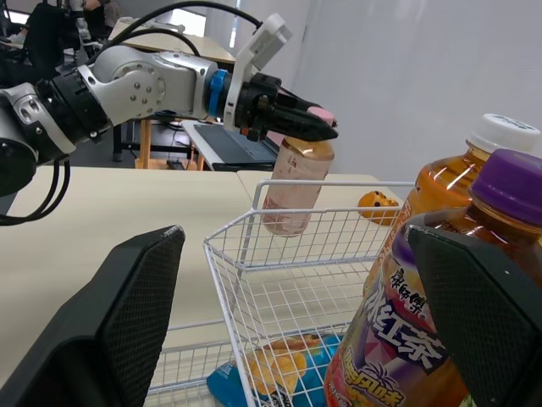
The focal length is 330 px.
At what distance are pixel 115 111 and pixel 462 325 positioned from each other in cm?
32.8

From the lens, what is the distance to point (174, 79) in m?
0.334

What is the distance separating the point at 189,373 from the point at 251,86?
0.983 ft

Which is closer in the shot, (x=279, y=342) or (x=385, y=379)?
(x=385, y=379)

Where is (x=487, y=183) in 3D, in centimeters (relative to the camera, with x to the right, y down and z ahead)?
(7.9, -0.9, 11.8)

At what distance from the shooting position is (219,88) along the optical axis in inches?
13.41

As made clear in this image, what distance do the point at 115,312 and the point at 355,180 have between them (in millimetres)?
811

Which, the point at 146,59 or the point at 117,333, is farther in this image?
the point at 146,59

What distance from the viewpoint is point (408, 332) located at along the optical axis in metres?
0.141

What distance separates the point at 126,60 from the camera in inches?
12.02

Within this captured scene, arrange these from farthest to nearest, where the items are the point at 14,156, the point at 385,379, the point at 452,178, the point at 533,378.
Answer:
the point at 14,156, the point at 452,178, the point at 385,379, the point at 533,378

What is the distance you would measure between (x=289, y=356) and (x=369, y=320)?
140mm

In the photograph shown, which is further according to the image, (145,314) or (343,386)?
(343,386)

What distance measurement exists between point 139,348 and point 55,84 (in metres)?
0.312

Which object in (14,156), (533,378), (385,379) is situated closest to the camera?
(533,378)

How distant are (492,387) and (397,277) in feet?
0.253

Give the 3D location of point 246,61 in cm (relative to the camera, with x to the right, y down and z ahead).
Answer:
(-2.3, -14.5, 32.5)

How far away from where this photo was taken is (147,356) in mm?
73

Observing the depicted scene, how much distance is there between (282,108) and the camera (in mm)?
347

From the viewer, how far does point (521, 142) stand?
186mm

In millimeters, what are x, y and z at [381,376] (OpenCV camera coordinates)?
(53, 80, 155)

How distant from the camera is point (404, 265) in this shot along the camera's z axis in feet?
0.458

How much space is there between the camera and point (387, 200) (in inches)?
26.40
